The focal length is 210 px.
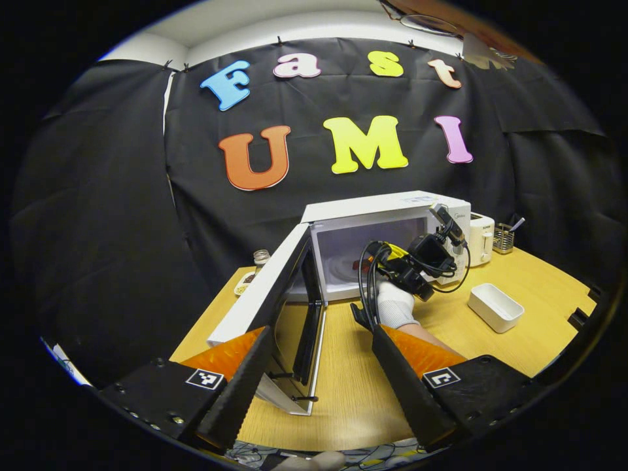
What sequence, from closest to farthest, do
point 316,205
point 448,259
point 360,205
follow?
1. point 448,259
2. point 360,205
3. point 316,205

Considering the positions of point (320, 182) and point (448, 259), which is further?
point (320, 182)

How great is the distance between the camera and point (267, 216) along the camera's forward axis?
85.3cm

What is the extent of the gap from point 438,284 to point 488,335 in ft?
0.764

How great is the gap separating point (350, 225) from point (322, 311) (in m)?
0.246

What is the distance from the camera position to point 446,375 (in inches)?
2.31

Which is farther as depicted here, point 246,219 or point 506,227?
point 246,219

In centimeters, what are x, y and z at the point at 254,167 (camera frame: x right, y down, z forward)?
(-25.2, -32.0, 80.6)

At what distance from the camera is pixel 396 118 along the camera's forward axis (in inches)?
30.66

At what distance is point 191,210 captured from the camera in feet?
2.645

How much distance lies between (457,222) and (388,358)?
1.423ft

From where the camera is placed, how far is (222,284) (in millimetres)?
903

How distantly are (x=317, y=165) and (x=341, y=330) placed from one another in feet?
2.321

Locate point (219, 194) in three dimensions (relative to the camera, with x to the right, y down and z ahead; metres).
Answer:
(-0.403, -0.197, 0.809)

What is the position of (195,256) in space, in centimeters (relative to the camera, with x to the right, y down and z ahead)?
(-54.1, 10.6, 83.7)

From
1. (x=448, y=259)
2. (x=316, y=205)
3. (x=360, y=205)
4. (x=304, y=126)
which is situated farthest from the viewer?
(x=304, y=126)

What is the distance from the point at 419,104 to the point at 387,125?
252 millimetres

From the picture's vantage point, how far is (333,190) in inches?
33.73

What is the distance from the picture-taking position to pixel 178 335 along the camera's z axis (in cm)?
67.7

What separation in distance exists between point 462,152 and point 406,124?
324 mm

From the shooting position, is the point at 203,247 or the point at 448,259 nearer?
the point at 448,259

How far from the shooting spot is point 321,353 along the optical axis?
1.140 ft

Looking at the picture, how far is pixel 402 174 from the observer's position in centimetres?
83.9
